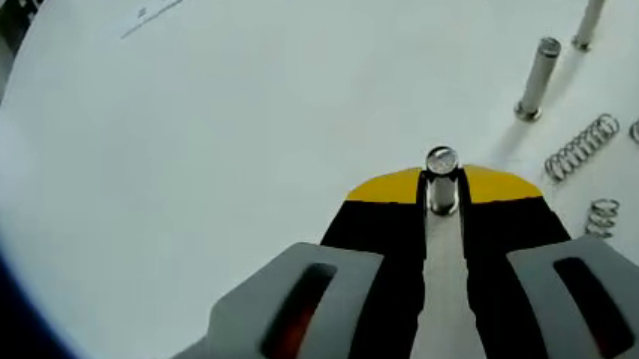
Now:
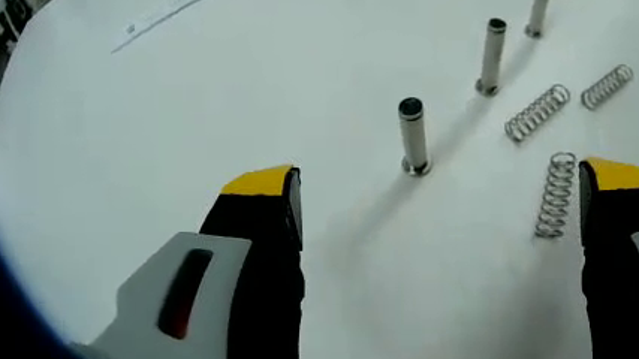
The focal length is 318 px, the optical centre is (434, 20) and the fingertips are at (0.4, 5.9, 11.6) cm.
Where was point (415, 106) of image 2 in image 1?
[447, 156]
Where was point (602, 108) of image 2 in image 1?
out of view
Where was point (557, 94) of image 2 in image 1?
[605, 126]
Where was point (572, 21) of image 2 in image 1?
[619, 32]
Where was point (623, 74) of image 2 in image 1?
out of view
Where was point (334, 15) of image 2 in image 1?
[359, 8]
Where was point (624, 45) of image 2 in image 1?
out of view
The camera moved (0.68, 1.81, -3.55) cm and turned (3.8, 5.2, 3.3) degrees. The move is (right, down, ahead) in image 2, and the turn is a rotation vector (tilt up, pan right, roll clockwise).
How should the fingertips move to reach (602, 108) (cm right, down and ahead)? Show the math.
Same point in image 1: out of view, so can't triangulate
Depth by eye ≈ 20.4 cm
Right of the camera ≈ 12.3 cm
Down from the camera ≈ 6.5 cm
From the fingertips = (right, down, depth) - fingertips = (12.3, 6.5, 20.4) - (0.4, 5.9, 11.6) = (11.9, 0.6, 8.8) cm
Between the fingers? no
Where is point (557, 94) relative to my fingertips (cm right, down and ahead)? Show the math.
Same point in image 1: (605, 126)
Lens distortion: too large to triangulate
Depth by eye ≈ 21.4 cm
Right of the camera ≈ 8.9 cm
Down from the camera ≈ 5.4 cm
From the fingertips = (right, down, depth) - fingertips = (8.9, 5.4, 21.4) - (0.4, 5.9, 11.6) = (8.5, -0.5, 9.8) cm
Between the fingers? no
